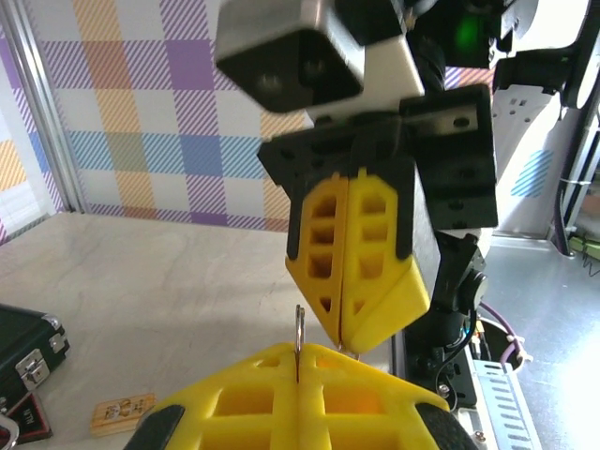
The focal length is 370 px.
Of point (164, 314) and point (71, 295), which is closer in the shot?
point (164, 314)

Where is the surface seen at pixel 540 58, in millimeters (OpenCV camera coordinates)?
(245, -167, 363)

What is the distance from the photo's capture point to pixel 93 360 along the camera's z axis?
1.444ft

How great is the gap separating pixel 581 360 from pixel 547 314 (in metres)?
0.08

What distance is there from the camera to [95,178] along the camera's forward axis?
85.3 centimetres

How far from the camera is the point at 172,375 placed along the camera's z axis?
42.0 centimetres

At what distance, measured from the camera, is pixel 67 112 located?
788 mm

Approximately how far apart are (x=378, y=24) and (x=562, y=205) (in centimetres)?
68.5

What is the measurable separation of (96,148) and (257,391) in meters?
0.89

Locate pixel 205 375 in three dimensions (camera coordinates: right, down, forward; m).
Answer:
(-0.102, 0.171, 0.420)

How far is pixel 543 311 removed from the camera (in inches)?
19.92

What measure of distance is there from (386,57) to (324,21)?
0.134 feet

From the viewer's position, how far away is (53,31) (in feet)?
2.33

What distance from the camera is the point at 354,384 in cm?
7.2

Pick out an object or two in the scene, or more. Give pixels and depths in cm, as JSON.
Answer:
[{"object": "table", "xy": [187, 300], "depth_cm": 53.9}]

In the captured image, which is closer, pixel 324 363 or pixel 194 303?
pixel 324 363

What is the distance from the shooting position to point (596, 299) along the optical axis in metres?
0.53

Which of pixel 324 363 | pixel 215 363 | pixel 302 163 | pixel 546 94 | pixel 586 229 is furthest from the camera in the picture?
pixel 586 229
